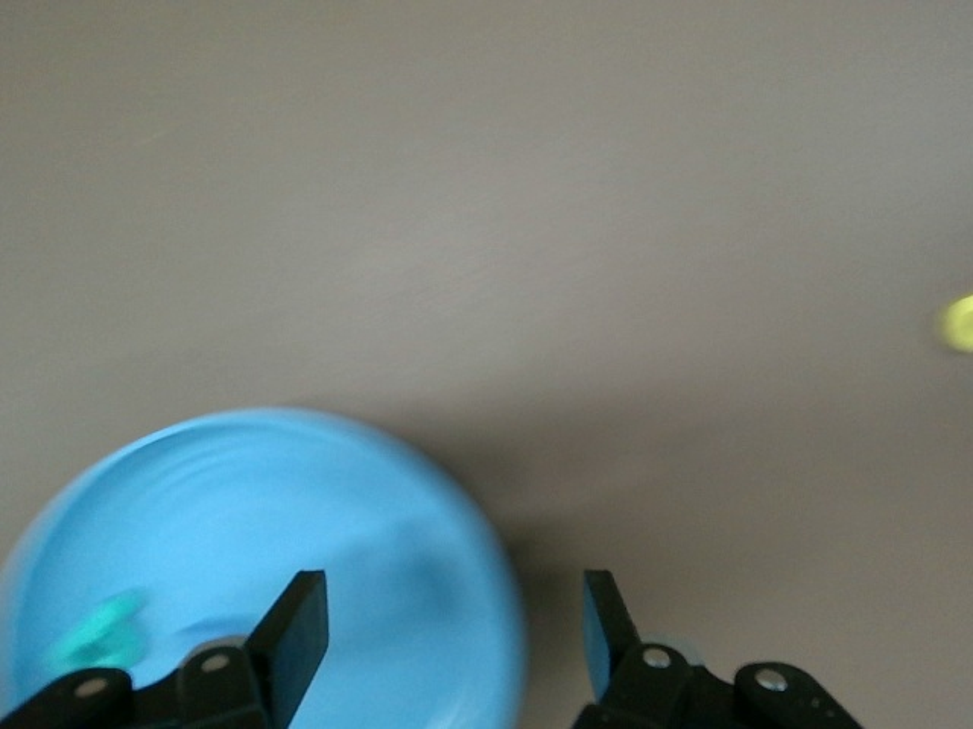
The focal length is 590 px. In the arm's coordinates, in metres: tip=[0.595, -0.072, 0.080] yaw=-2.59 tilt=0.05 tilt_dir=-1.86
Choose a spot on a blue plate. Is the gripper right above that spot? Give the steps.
Blue plate: at (163, 553)
Spot straight below the gripper: (460, 505)
Offset right in the image ≈ -0.124 m
Offset up in the image ≈ -0.016 m
Image right, in the arm's axes = (cos(yaw), sin(yaw)) = (cos(-2.59), sin(-2.59)) = (-0.852, -0.524)
Image up, in the arm's axes = (-sin(yaw), cos(yaw)) = (0.524, -0.852)
Move = offset right × image right + offset up × image up = -0.124 × (-0.852, -0.524) + (-0.016) × (0.524, -0.852) = (0.097, 0.079) m
New position = tip + move = (0.595, -0.072) + (0.097, 0.079) = (0.692, 0.007) m
Length of the move = √(0.097² + 0.079²) = 0.125 m
Lined up (within 0.02 m)? 0.125 ≥ 0.02, so no
